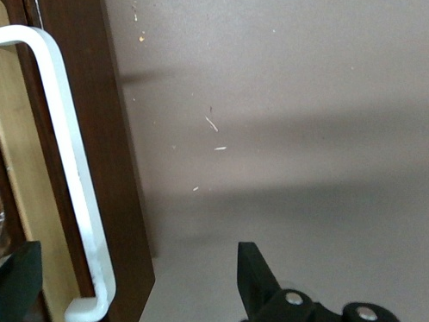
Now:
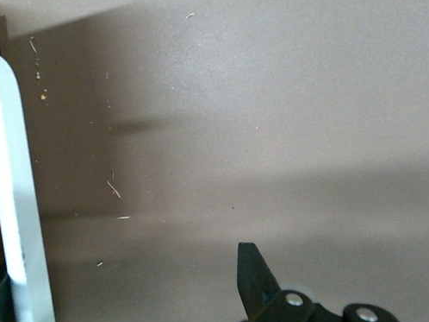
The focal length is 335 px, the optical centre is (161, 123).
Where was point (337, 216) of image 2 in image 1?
[417, 142]
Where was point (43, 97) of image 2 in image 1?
[141, 39]
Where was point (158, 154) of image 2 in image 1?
[256, 92]
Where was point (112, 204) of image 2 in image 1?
[210, 137]
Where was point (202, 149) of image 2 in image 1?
[299, 87]
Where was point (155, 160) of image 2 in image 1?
[253, 97]
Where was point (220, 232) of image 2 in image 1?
[311, 158]
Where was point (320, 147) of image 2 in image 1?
[410, 83]
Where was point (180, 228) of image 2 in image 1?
[273, 156]
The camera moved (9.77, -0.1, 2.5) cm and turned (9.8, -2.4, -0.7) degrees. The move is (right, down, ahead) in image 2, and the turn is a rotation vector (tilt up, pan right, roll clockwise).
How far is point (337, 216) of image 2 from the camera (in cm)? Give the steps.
Same point in image 1: (417, 142)
Lens distortion: small
With the camera's turn undone = (417, 142) rotated by (-9.8, 2.4, 0.7) degrees = (447, 206)
Shift in x = 447 - 337 = 110 px
Pixels from centre = 447 - 161 = 286 px
Depth = (focal length · move right - pixels from centre · move ahead) / shift = (335 · 9.77 - 286 · 2.5) / 110 = (3272.95 - 715) / 110 = 2557.95 / 110 = 23.3 cm
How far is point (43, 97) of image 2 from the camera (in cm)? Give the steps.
Same point in image 1: (141, 39)
Lens distortion: small
With the camera's turn undone = (141, 39) rotated by (-9.8, 2.4, 0.7) degrees = (156, 98)
Shift in x = 156 - 43 = 113 px
Pixels from centre = 156 - 161 = -5 px
Depth = (focal length · move right - pixels from centre · move ahead) / shift = (335 · 9.77 - (-5) · 2.5) / 113 = (3272.95 - (-12.5)) / 113 = 3285.45 / 113 = 29.1 cm
